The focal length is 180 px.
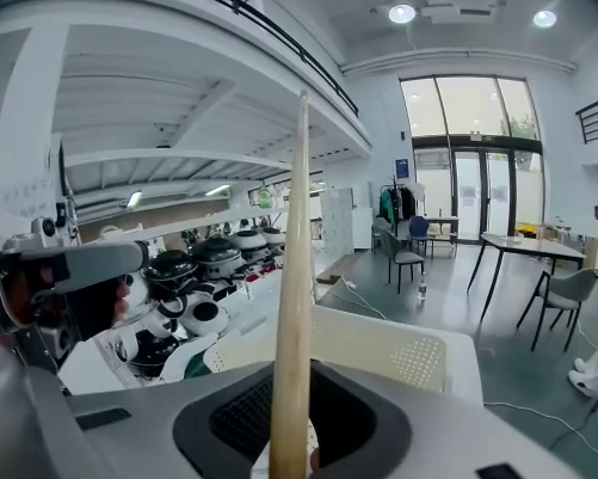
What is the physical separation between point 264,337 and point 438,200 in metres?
5.266

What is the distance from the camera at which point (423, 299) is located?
1817 mm

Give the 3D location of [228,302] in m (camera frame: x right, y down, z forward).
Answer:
(-0.609, 0.529, 1.423)

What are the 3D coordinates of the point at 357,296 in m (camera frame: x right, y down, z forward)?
(0.767, 0.731, 2.202)

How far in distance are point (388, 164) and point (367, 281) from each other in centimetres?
330.5

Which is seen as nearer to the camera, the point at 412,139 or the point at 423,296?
the point at 423,296

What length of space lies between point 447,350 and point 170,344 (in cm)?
139.6

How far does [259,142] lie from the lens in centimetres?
348.8

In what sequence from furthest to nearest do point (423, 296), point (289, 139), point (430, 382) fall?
point (289, 139), point (423, 296), point (430, 382)

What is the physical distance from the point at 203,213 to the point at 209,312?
5.344 meters

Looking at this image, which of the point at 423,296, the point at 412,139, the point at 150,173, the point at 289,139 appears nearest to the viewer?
the point at 150,173

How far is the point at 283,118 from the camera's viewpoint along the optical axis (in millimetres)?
2699

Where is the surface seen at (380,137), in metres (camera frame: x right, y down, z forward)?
(2.044, -2.663, 4.254)

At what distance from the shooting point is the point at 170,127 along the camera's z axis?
6.769 feet

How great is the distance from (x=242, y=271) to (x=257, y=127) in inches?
105.74

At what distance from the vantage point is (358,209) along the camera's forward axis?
4.505m

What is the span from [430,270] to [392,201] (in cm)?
205.2

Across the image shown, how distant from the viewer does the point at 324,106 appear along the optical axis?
7.332 ft

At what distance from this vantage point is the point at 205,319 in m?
1.081

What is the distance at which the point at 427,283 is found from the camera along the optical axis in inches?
89.20

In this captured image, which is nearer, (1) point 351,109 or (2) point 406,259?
(2) point 406,259

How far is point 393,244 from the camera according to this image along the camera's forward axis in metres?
1.976
